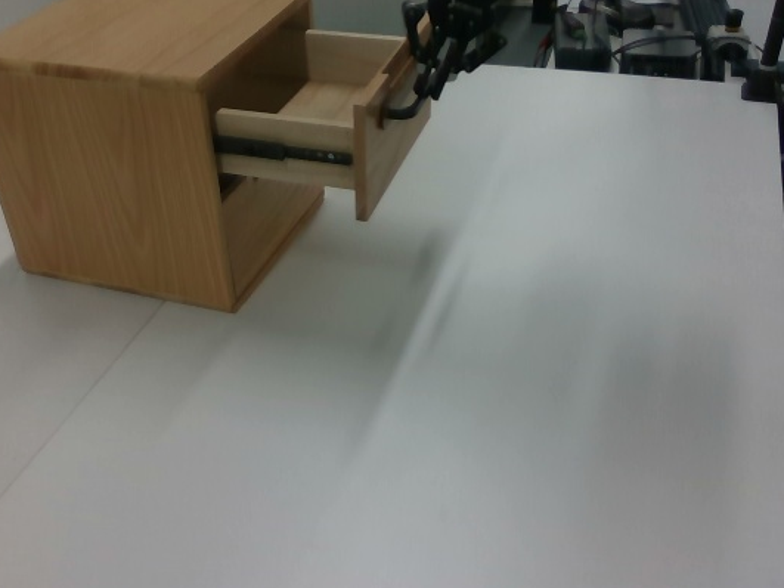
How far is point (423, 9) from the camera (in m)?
1.049
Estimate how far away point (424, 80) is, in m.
1.093
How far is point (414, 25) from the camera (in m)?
1.052
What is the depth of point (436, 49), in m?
1.068
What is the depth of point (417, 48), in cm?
106.7
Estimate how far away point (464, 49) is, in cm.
106.7
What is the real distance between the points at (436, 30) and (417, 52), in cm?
3.3
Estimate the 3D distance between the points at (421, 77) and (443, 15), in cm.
7.9
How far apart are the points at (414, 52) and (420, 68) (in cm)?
2.7
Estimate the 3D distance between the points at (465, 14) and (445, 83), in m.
0.088
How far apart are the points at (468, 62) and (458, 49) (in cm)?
2.5
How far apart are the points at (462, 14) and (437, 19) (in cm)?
3.0
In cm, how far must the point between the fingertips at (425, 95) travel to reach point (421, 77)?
2.8
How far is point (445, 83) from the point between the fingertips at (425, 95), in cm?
2.8
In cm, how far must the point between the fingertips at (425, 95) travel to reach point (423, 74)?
3.1
